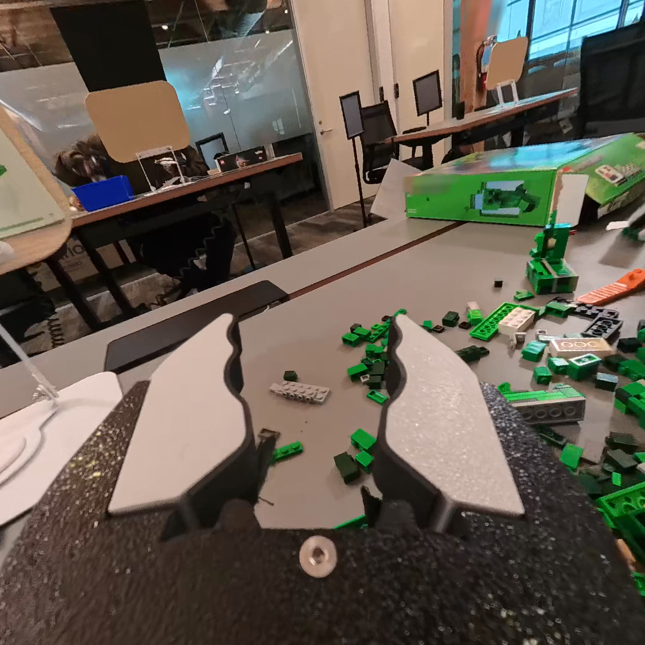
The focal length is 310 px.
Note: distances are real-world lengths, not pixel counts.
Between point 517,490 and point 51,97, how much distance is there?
403.2 centimetres

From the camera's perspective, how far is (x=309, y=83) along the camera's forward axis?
3.575 metres

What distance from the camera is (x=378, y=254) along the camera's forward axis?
1.699 feet

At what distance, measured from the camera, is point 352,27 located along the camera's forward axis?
371.2 cm

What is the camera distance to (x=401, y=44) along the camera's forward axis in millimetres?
4002

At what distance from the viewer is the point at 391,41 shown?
393.2 centimetres

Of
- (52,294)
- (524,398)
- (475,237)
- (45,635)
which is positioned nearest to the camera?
(45,635)

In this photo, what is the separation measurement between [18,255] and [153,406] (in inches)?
10.92

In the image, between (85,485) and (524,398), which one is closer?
(85,485)

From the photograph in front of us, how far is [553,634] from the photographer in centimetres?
4.1

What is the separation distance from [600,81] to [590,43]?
178 mm

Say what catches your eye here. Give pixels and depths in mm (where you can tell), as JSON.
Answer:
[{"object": "green lego box", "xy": [508, 195], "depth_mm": 486}, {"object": "black panel", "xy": [192, 328]}, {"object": "small grey plate", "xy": [299, 392], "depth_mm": 261}, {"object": "grey table", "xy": [346, 280], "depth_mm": 458}]

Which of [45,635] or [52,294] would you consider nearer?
[45,635]

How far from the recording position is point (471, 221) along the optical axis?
56.0cm

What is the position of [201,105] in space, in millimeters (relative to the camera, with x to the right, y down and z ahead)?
(-1214, -2148, 3237)

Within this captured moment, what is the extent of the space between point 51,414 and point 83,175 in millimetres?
1683

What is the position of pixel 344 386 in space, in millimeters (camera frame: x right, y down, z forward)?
(19, 56, 266)

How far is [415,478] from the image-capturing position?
0.212ft
